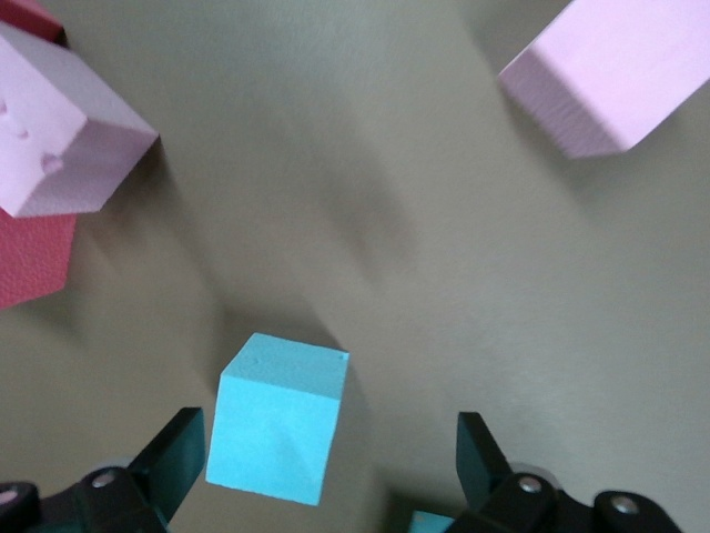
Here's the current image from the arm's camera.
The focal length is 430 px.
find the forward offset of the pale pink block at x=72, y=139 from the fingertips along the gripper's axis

The along-axis distance from the fingertips to the pale pink block at x=72, y=139 works out to 0.033 m.

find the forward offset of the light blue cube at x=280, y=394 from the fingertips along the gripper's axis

The along-axis distance from the fingertips to the light blue cube at x=280, y=394 works out to 0.041 m.

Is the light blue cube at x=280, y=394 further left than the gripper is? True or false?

true

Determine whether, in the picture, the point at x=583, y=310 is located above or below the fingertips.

In the picture, the point at x=583, y=310 is above the fingertips.

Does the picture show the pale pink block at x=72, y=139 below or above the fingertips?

In the picture, the pale pink block at x=72, y=139 is above the fingertips.

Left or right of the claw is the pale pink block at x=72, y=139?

To center on the pale pink block at x=72, y=139, the arm must translate left.

